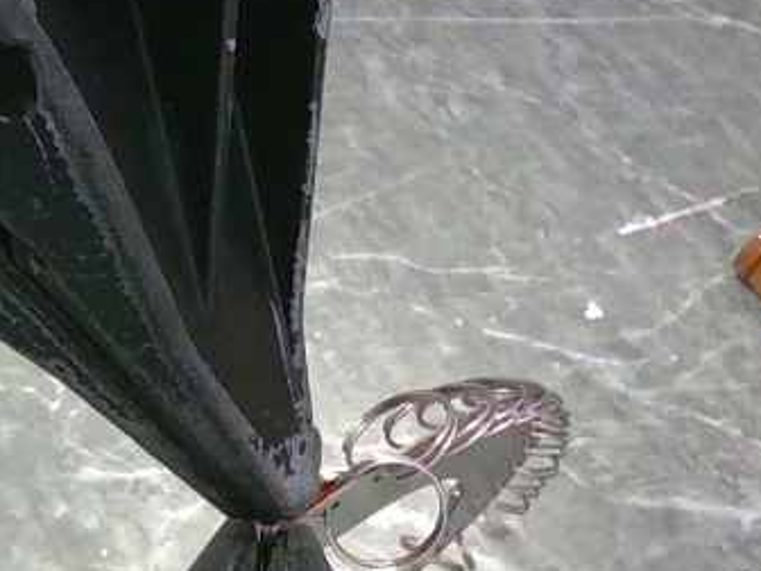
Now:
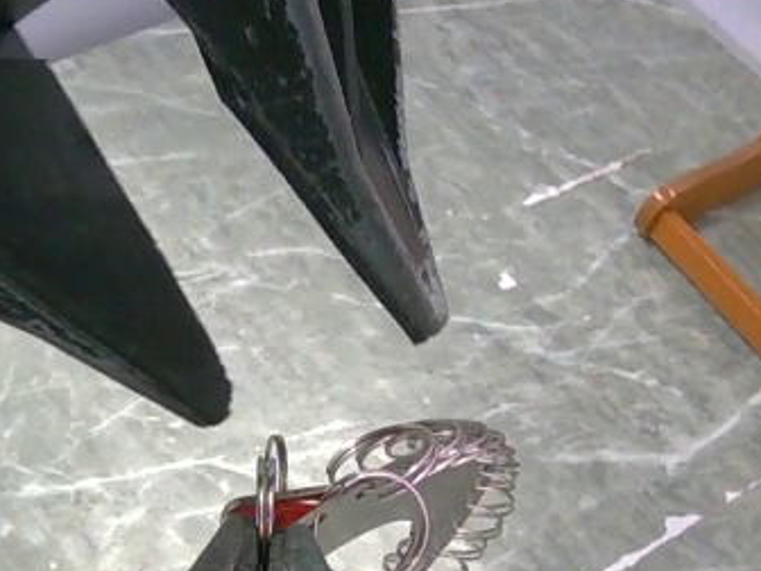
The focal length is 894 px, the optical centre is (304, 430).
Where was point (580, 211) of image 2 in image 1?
[677, 246]
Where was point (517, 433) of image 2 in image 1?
[589, 470]
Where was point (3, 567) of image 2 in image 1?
[54, 548]
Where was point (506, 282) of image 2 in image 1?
[592, 311]
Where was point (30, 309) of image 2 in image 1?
moved
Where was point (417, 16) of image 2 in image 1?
[525, 27]
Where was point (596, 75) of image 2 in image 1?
[707, 105]
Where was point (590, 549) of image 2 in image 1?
out of view
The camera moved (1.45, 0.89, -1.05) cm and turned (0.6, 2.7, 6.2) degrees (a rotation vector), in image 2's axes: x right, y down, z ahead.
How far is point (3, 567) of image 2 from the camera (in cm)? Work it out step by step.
In image 1: (54, 548)
Lens distortion: small
With the camera's turn undone = (54, 548) rotated by (-0.6, -2.7, -6.2) degrees = (23, 588)
Disparity in y = 588 - 567 = 21 px
Pixels from centre = 588 - 430 = 158 px
Depth = (focal length × move down - pixels from centre × move ahead) / disparity = (894 × 0.89 - 158 × (-1.05)) / 21 = (795.66 - (-165.9)) / 21 = 961.56 / 21 = 45.8 cm
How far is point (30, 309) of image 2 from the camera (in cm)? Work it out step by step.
In image 1: it moved, so can't triangulate
Depth by eye ≈ 13.2 cm
